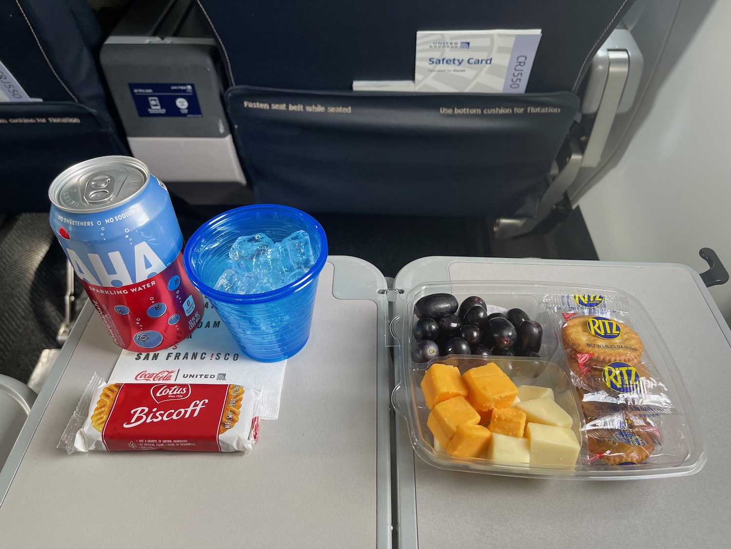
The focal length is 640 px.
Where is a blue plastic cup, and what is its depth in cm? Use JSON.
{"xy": [266, 310], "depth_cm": 35.7}
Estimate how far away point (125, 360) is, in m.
0.403
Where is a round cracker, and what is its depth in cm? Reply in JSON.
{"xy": [602, 345], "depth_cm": 37.2}
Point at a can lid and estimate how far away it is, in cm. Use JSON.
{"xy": [99, 184], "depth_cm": 34.6}
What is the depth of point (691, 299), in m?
0.441
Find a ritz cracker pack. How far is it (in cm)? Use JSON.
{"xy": [612, 377], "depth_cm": 35.8}
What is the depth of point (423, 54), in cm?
48.7
